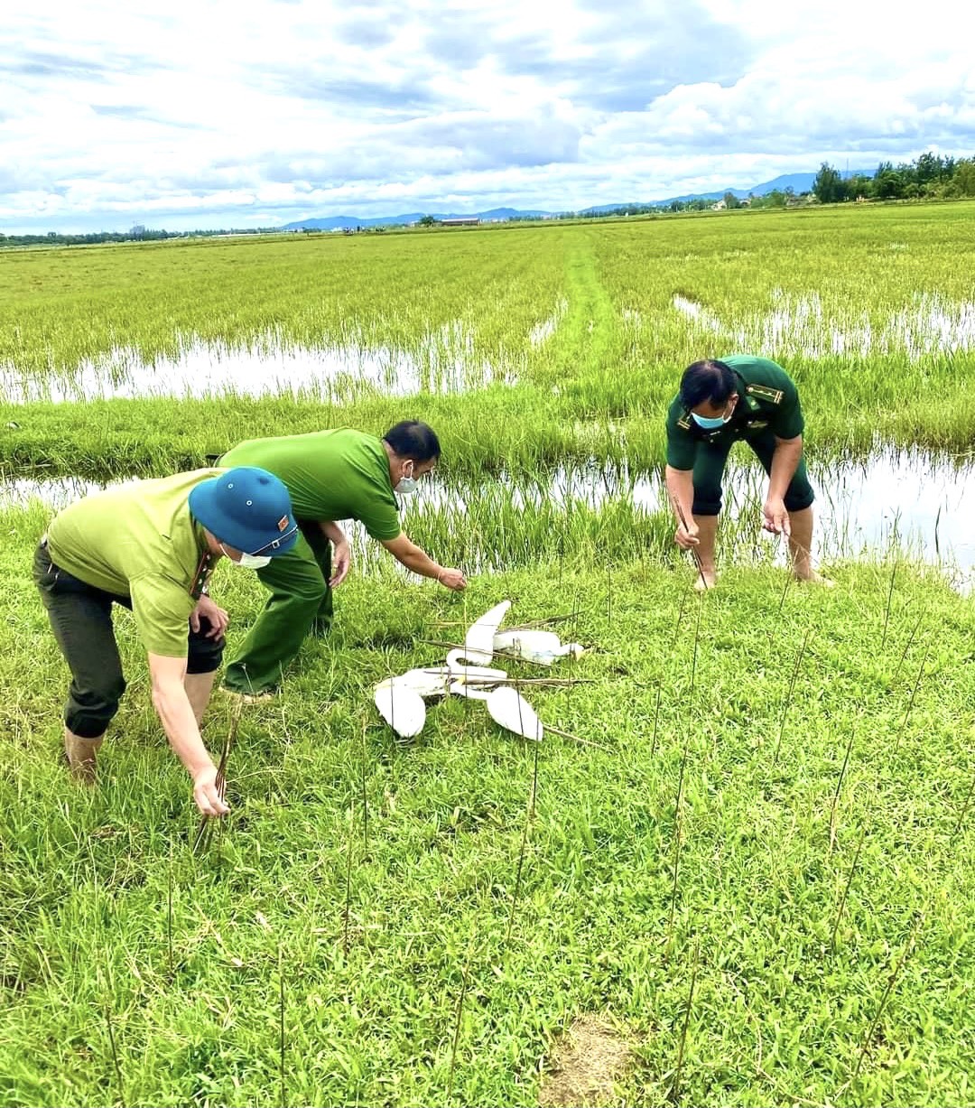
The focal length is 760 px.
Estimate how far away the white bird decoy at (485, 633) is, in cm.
331.4
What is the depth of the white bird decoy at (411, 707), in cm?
292.8
